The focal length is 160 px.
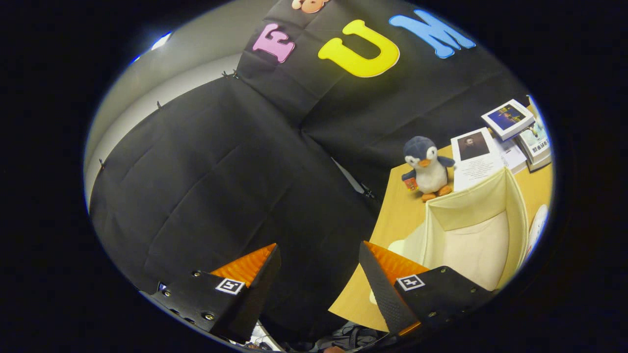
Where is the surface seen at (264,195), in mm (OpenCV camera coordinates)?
(-259, 69, 740)

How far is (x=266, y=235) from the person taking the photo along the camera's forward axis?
0.692 meters

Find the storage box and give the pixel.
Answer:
[478,215]

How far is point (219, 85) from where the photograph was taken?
71.3 centimetres

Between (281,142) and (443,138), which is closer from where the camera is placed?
(443,138)

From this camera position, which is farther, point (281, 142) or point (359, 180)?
point (359, 180)

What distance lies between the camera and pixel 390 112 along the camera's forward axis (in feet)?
2.103

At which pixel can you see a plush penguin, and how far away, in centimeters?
(426, 167), 39.6 centimeters

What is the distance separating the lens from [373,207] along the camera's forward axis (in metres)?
1.074

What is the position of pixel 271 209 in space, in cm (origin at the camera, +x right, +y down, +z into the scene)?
(-22.4, 14.7, 74.0)

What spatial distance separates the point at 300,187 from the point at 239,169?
1.088 ft

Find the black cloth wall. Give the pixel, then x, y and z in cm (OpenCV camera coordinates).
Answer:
(235, 176), at (-38.8, -3.3, 68.8)

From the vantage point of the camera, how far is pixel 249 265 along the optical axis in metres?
0.096

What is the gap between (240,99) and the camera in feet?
2.547

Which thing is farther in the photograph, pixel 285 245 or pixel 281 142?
pixel 281 142

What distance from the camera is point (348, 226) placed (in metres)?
0.927

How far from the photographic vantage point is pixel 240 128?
75.0 cm

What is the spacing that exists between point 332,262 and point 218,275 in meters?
0.876

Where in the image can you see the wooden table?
(400,211)

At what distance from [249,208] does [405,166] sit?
782 millimetres

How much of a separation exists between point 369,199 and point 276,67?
1.156m
